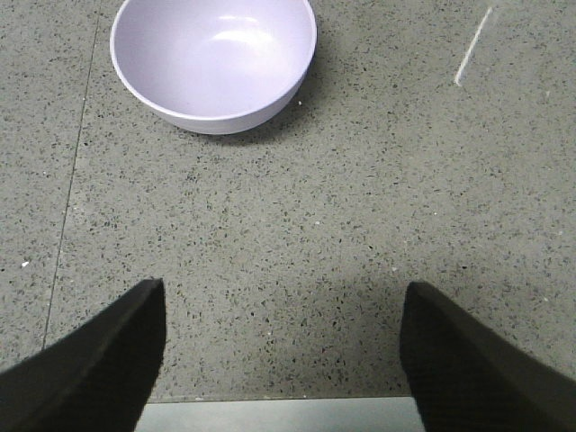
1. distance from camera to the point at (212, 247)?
29.6 cm
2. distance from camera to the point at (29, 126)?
33.4 cm
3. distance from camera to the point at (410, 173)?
31.5 cm
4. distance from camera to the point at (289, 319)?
27.8 cm
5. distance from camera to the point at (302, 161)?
31.9 cm
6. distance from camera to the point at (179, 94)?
32.4 cm
